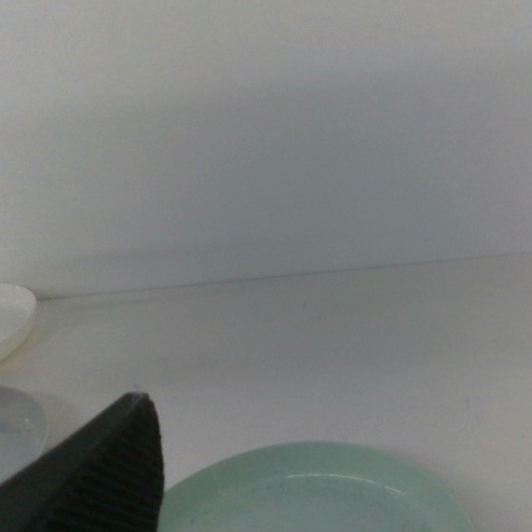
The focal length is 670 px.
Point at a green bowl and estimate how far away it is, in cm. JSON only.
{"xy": [314, 486], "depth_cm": 38.2}
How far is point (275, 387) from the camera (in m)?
0.488
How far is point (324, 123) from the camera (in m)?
0.603
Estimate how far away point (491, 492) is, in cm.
36.5
